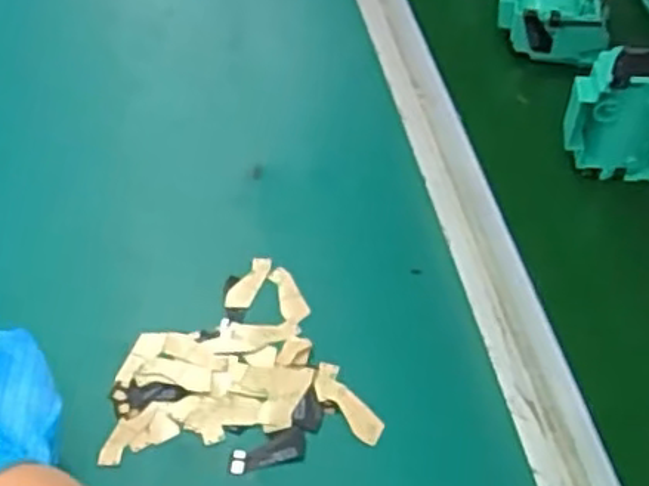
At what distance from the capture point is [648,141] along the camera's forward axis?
0.50 m

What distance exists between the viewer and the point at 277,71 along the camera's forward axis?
1.923 ft

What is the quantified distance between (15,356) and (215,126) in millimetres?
238

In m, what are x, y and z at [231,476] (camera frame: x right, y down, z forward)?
(-0.042, 0.105, 0.385)

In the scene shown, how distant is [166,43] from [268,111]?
0.337 feet

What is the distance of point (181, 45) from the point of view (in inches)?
23.67

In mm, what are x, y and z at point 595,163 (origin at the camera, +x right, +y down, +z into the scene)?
(160, -47, 514)

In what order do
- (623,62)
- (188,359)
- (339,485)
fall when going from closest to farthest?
1. (339,485)
2. (188,359)
3. (623,62)

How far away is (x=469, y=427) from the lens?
1.318 ft

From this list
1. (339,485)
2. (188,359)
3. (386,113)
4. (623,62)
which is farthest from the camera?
(386,113)

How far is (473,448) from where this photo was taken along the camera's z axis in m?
0.39

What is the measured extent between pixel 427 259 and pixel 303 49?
0.21 metres

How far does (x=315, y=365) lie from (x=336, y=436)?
0.128ft

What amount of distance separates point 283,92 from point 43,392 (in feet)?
0.93

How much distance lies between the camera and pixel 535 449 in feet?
1.29

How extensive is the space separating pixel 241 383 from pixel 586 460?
16.3cm

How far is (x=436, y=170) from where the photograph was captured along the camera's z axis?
517mm

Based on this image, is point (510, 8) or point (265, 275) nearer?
point (265, 275)

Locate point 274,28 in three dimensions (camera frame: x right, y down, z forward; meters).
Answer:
(-0.037, -0.155, 0.623)

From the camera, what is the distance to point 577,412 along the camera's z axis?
408mm

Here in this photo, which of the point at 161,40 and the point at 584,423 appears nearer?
the point at 584,423

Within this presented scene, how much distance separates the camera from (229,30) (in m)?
0.62
